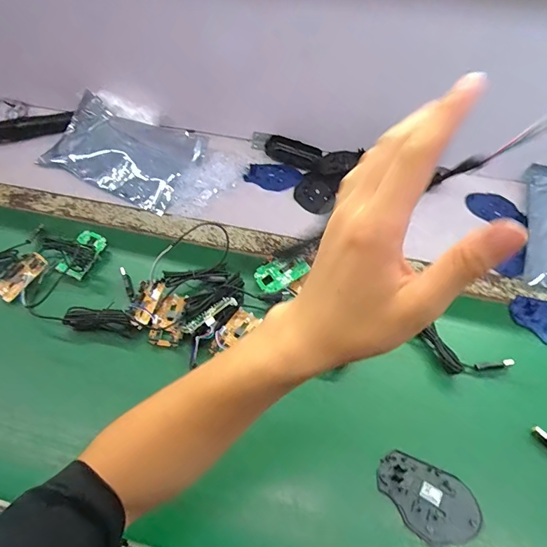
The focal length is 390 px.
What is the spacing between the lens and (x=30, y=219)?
2.328 feet

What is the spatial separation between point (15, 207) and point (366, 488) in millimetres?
751

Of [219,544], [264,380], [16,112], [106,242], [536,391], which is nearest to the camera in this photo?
[264,380]

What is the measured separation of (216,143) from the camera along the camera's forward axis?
2.532 feet

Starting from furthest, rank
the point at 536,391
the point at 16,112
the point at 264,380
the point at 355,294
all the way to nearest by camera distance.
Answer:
the point at 16,112 > the point at 536,391 > the point at 264,380 > the point at 355,294

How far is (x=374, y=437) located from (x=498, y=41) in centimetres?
92.5

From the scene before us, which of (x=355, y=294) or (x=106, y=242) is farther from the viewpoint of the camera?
(x=106, y=242)

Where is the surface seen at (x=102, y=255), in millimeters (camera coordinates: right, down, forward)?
(-283, -30, 637)

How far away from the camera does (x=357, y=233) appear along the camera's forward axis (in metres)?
0.202

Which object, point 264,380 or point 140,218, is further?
point 140,218

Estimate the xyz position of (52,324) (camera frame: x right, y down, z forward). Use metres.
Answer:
(-0.319, 0.073, 0.554)

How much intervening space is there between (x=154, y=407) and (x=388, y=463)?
301mm

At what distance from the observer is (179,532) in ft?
1.372

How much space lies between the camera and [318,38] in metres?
0.888

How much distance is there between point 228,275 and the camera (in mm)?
594

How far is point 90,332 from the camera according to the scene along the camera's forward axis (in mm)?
566

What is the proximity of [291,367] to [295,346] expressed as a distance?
0.044ft

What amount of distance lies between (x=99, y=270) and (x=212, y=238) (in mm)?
190

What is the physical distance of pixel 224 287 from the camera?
57.7 cm

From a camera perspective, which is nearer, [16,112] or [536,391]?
[536,391]

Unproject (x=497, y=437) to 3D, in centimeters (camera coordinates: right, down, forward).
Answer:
(27.0, 19.8, 48.1)

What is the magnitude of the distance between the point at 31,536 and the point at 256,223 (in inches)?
22.37

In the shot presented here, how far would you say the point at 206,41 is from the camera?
2.528 feet
